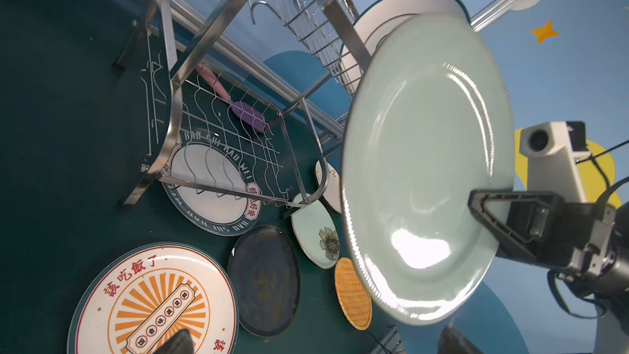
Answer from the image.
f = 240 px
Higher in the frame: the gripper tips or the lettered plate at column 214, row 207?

the lettered plate at column 214, row 207

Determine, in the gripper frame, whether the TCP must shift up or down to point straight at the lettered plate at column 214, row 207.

down

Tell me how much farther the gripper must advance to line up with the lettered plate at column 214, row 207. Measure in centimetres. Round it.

roughly 31 cm

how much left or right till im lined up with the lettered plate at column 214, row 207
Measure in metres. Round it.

left by 0.17 m

